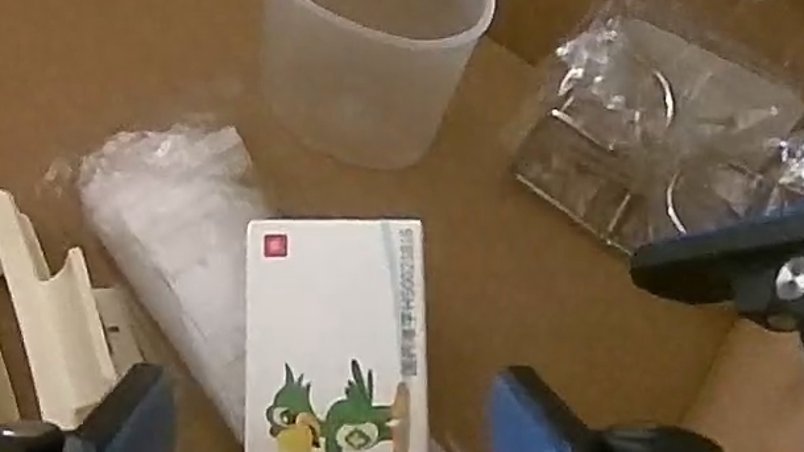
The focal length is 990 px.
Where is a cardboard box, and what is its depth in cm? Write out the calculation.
Position in the image: (339, 380)
Endpoints: (247, 438), (429, 437)
Size in pixels = √((429 − 247)² + (438 − 437)²) = 182 px
Actual size ≈ 3.8 cm
Depth = focal length × actual size ÷ size in pixels = 990 × 3.8 ÷ 182 = 20.7 cm
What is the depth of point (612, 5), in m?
0.214
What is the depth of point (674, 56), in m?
0.224
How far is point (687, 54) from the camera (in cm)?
22.6
